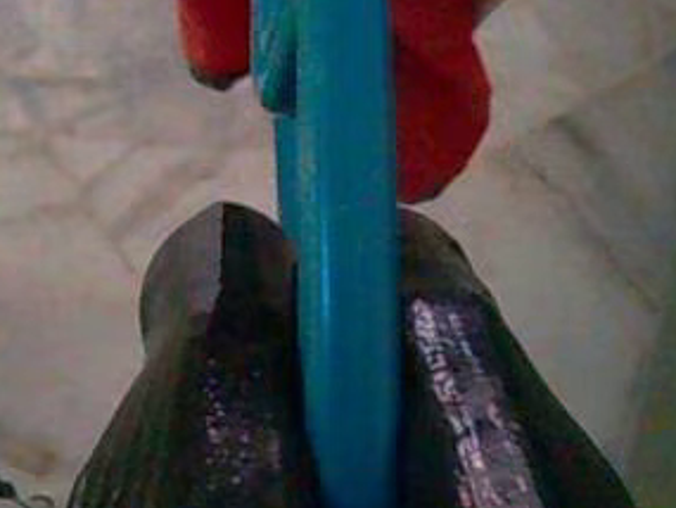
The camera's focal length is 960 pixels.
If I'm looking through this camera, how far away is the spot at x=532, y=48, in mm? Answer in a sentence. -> The range from the camera to the spot at x=532, y=48 is 829 millimeters.
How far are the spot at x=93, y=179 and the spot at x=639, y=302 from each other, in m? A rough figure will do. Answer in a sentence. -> The spot at x=93, y=179 and the spot at x=639, y=302 are 0.45 meters apart.
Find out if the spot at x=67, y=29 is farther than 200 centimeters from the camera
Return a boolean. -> False
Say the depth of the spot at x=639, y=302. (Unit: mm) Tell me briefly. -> The depth of the spot at x=639, y=302 is 767 millimeters.
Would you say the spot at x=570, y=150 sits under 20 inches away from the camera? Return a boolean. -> False
